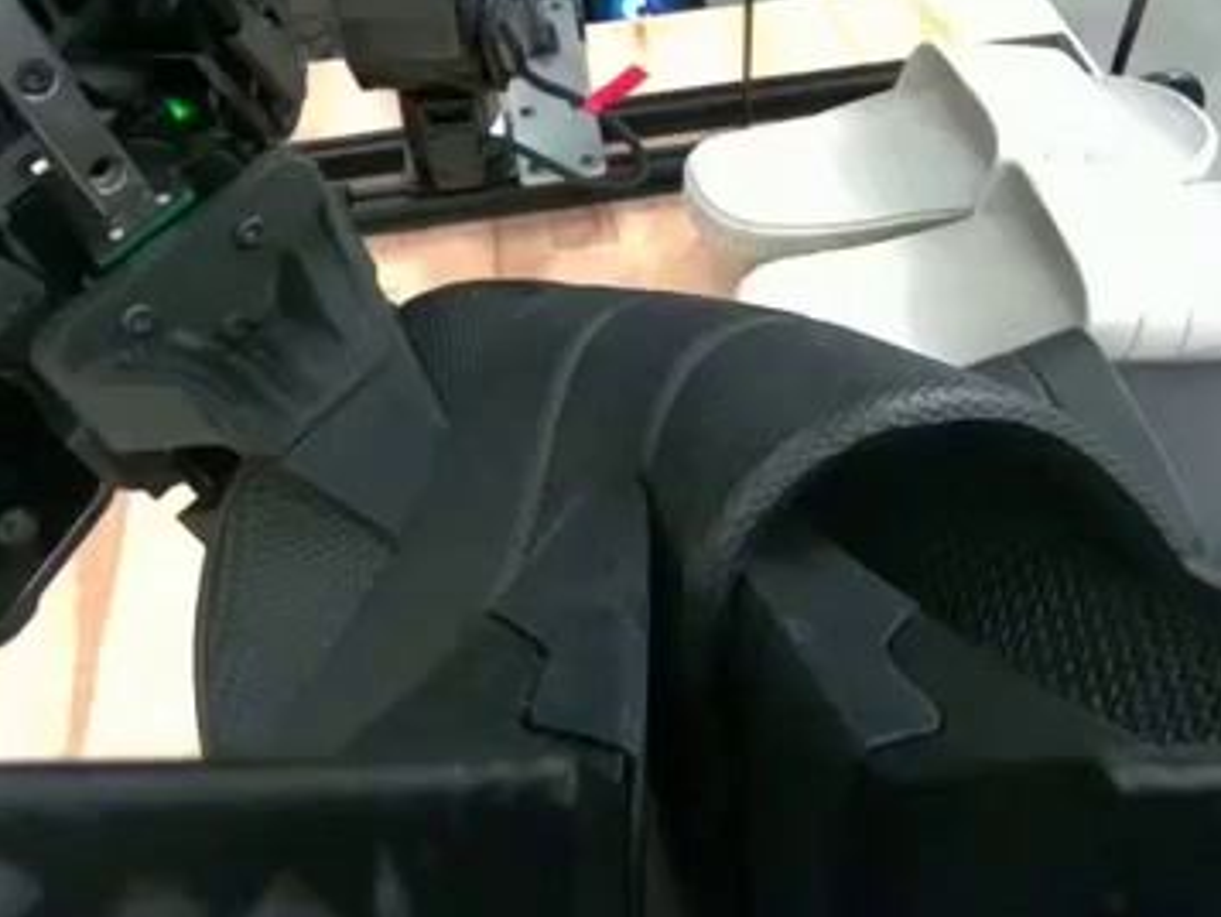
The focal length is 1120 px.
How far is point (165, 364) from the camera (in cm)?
18.6
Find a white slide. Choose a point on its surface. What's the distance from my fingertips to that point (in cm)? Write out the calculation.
Where the fingertips would meet: pixel (695, 512), depth ≈ 10.9 cm
White slide: pixel (870, 172), depth ≈ 53.8 cm
Forward = object depth − fingertip depth = 53.8 − 10.9 = 42.9 cm
Right of the fingertips ≈ 12.6 cm
Down from the fingertips ≈ -9.1 cm
Straight-line distance = √(forward² + right² + down²) = √(42.9² + 12.6² + (-9.1)²) = 45.6 cm
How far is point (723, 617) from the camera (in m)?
0.08
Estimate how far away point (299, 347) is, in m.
0.19
